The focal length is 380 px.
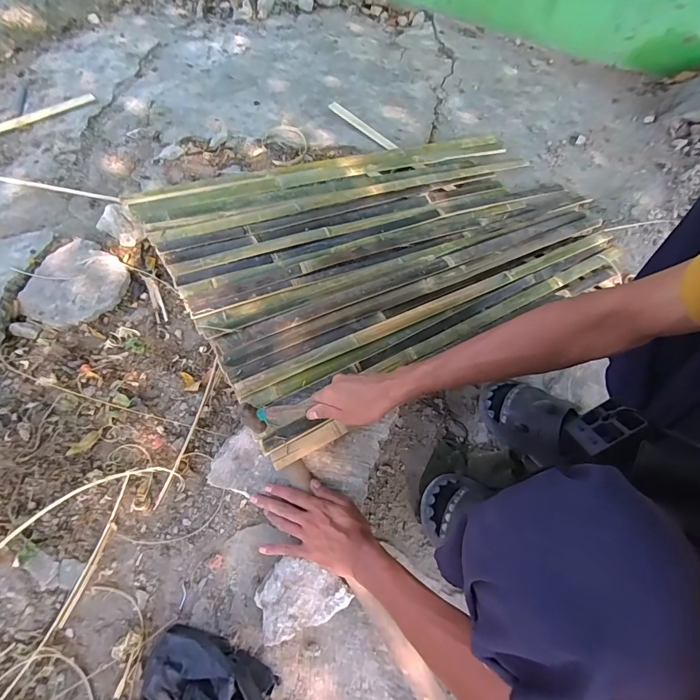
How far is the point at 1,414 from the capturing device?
627 millimetres

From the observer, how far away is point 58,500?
616mm

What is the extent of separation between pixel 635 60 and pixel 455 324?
132.5cm

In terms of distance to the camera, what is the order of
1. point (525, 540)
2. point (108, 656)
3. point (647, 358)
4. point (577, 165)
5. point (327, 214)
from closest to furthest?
point (525, 540) < point (647, 358) < point (108, 656) < point (327, 214) < point (577, 165)

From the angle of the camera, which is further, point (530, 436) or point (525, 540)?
point (530, 436)

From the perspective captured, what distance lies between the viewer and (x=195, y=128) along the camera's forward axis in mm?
1153

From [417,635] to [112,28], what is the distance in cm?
213.7

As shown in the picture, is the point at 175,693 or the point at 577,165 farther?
the point at 577,165

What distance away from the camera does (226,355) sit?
68.1cm

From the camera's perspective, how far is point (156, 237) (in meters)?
0.785

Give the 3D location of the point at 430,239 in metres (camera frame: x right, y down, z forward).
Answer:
(0.188, -0.257, 0.891)

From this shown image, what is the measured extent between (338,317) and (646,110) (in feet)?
4.253

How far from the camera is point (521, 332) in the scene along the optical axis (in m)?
0.442

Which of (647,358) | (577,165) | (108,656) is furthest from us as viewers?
(577,165)

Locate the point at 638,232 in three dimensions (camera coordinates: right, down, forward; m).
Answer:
(0.724, -0.296, 0.961)

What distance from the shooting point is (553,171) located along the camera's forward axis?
1.132 m

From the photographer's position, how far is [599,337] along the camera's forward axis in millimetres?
406

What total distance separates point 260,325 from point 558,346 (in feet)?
1.619

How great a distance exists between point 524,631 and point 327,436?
450 mm

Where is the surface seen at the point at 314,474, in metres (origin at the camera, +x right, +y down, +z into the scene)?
(-0.059, 0.205, 0.631)

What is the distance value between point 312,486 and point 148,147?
3.538 feet

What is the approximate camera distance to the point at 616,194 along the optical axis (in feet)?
3.491

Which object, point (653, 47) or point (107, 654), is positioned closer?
point (107, 654)
